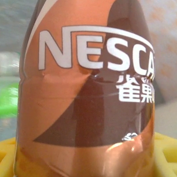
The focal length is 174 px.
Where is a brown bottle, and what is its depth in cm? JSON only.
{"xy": [83, 78], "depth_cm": 4.7}
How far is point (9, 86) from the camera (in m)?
0.242
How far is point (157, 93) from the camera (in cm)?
63.9
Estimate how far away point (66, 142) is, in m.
0.044
